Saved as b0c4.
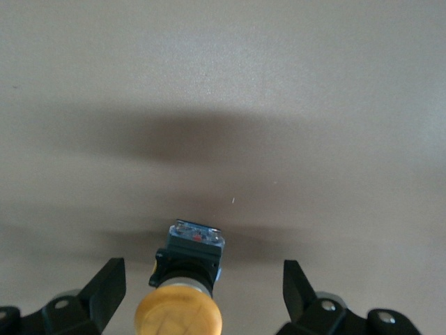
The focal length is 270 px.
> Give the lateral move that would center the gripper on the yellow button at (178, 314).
It's 0.009 m left.
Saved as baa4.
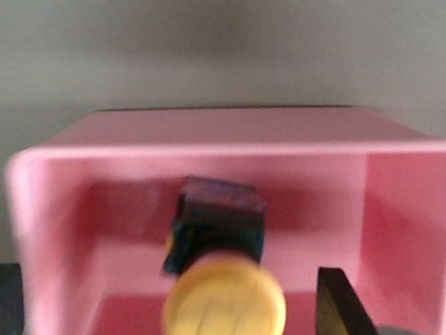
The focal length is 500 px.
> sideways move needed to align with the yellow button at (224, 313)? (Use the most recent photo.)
Maybe 0.016 m right.
